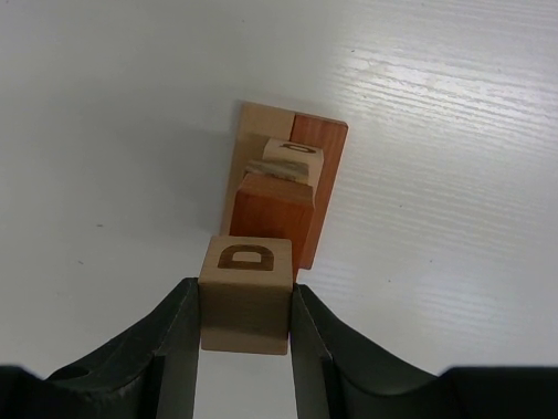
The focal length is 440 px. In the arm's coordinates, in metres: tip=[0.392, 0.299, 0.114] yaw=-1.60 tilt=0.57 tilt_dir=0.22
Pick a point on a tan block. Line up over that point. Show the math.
Tan block: at (246, 271)
Going straight down, the gripper lands at: (242, 289)
Error right in the image ~ 0.003 m
Error up in the image ~ 0.010 m
Image right, in the arm's axes = (cos(yaw), sin(yaw)) = (cos(-1.60), sin(-1.60)) = (-0.029, -1.000)
Image up, in the arm's axes = (-sin(yaw), cos(yaw)) = (1.000, -0.029)
Move = error right * image right + error up * image up = 0.003 * (-0.029, -1.000) + 0.010 * (1.000, -0.029) = (0.010, -0.003) m
New position = tip + move = (0.392, 0.299) + (0.010, -0.003) = (0.402, 0.296) m
Length of the move = sqrt(0.010**2 + (-0.003)**2) = 0.010 m
Lined up before the move (within 0.02 m)? 0.010 < 0.02, so yes
